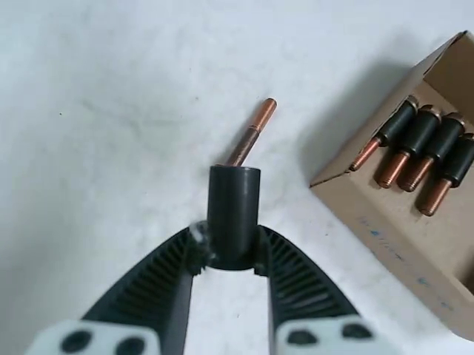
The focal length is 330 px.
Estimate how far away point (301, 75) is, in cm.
24.4
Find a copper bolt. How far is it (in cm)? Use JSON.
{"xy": [247, 140], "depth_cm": 22.2}
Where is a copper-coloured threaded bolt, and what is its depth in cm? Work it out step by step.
Location: (428, 208)
Opposite edges: (424, 214), (448, 180)
Size in the image = sqrt((448 - 424)^2 + (214 - 180)^2) = 42 px
Actual size ≈ 2.9 cm
Depth = focal length * actual size / size in the image = 330 * 2.9 / 42 = 22.8 cm
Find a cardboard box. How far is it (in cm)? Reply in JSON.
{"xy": [426, 251], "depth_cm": 18.4}
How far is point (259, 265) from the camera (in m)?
0.120
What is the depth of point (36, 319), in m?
0.189
